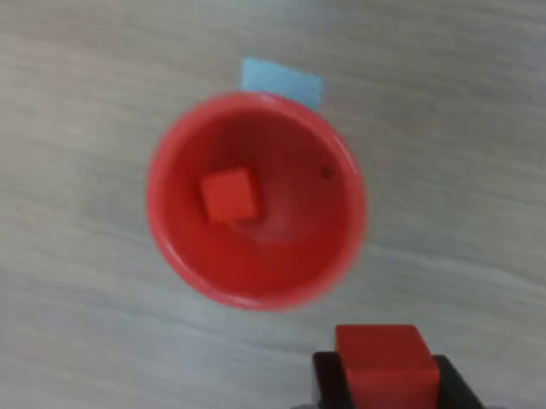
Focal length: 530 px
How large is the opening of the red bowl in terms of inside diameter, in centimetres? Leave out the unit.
8.7
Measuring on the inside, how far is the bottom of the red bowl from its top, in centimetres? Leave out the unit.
6.9
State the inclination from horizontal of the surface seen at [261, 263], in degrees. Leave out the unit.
89
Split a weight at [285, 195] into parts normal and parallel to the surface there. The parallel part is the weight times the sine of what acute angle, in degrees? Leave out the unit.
4
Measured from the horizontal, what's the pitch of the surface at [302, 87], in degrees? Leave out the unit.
0
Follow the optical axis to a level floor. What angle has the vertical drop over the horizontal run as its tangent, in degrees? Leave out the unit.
72
